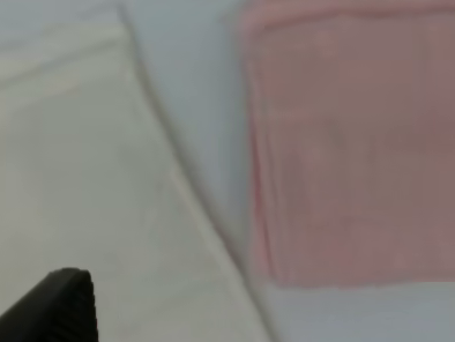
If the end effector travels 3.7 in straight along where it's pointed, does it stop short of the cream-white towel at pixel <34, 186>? Yes.
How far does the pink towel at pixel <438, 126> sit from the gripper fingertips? Around 6.9 in.
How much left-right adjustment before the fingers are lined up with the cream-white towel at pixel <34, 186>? Left: 3.9 in.
